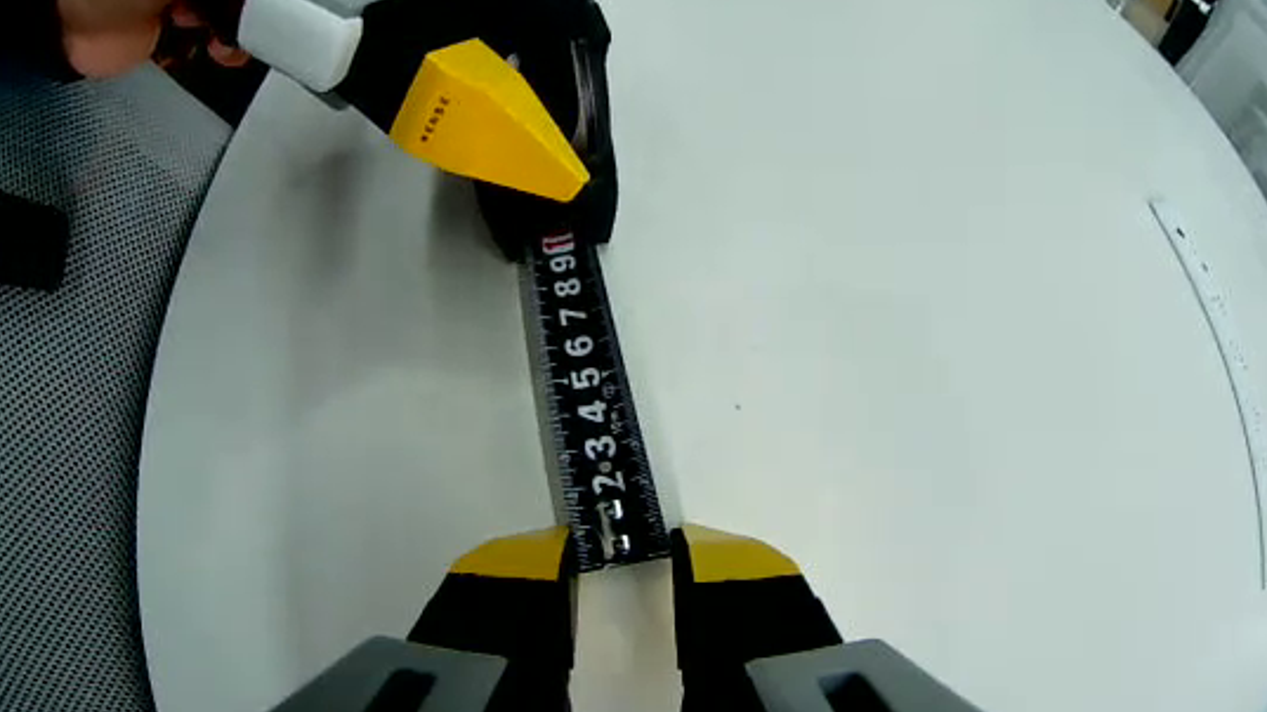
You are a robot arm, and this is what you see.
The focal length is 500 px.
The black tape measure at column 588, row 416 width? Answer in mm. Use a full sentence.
A grasp on the black tape measure at column 588, row 416 requires a jaw opening of about 23 mm.
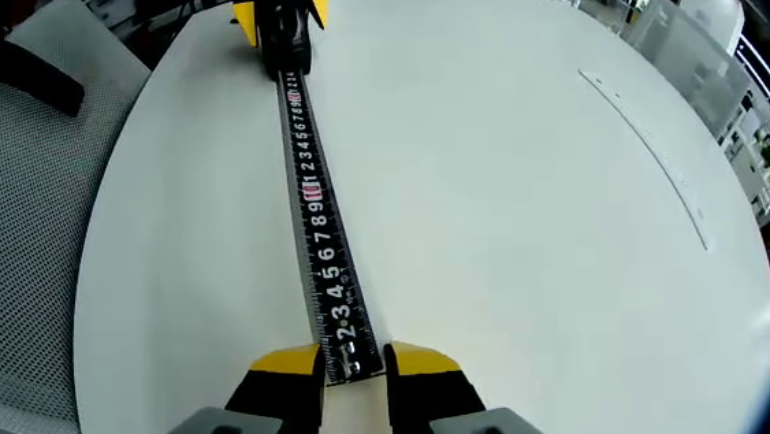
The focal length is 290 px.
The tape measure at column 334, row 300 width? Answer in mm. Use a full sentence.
A grasp on the tape measure at column 334, row 300 requires a jaw opening of about 26 mm.
